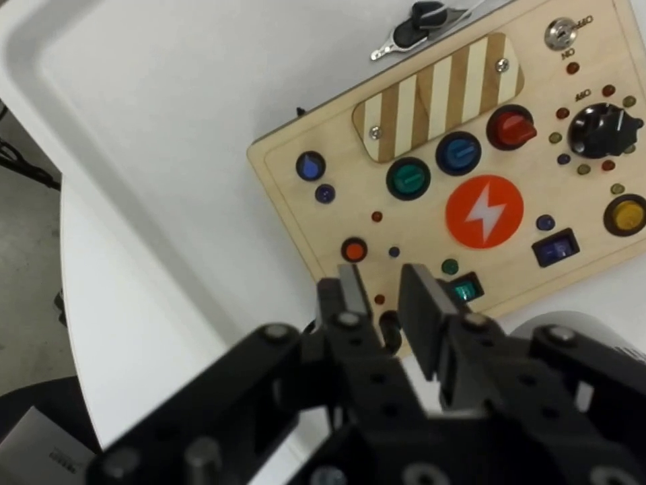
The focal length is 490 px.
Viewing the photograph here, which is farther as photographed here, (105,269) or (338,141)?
(105,269)

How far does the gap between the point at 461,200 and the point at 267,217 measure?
4.37 inches

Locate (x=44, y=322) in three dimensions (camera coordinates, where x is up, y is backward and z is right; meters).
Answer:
(-0.192, -1.136, -0.666)

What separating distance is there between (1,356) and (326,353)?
1.336 m

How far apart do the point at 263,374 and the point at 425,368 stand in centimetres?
6.5

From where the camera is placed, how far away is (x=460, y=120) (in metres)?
0.243

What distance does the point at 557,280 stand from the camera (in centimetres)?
27.2

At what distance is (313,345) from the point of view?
125 millimetres

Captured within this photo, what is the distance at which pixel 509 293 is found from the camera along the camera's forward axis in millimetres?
273

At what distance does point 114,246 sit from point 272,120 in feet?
0.419

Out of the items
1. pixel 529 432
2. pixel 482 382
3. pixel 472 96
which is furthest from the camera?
pixel 472 96

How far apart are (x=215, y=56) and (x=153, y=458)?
0.770 ft

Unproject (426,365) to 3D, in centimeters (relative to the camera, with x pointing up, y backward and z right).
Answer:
(-3.7, -15.0, 3.1)

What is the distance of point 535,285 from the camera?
0.272 m

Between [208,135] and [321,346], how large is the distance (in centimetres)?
19.0

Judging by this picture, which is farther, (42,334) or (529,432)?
(42,334)

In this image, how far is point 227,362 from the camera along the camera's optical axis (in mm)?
108

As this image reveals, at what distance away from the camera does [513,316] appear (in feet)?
1.014

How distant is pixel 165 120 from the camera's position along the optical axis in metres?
0.278

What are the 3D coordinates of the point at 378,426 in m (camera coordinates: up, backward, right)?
(-0.032, -0.086, 0.009)

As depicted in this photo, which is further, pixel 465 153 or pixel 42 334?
pixel 42 334

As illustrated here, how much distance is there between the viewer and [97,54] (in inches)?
10.50

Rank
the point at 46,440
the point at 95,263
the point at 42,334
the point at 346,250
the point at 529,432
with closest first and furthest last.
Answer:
the point at 529,432 → the point at 346,250 → the point at 95,263 → the point at 46,440 → the point at 42,334
